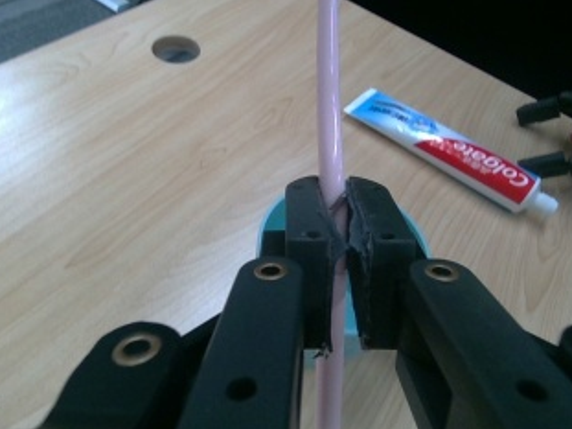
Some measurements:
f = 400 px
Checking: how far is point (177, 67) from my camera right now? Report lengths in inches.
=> I'd say 16.1 in.
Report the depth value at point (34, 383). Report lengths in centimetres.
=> I'd say 23.4 cm.
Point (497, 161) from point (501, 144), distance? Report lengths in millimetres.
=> Just about 88 mm.
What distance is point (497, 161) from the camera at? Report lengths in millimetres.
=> Roughly 347 mm.
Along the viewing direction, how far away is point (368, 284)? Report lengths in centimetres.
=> The depth is 8.4 cm.
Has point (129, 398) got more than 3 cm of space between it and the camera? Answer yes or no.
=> Yes
